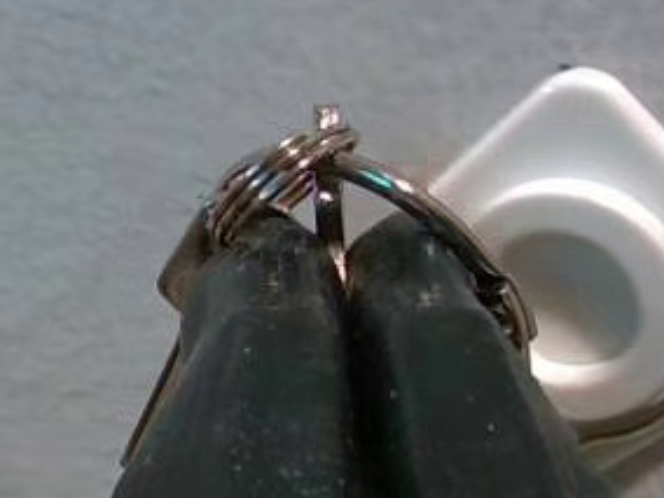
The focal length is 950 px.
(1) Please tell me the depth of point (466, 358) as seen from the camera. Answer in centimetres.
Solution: approx. 7.8 cm
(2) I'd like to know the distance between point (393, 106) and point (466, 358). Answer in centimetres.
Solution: approx. 4.9 cm
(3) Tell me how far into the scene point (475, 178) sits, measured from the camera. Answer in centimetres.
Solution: approx. 11.3 cm
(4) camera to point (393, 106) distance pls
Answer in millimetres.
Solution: approx. 118 mm
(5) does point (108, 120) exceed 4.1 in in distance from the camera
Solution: yes
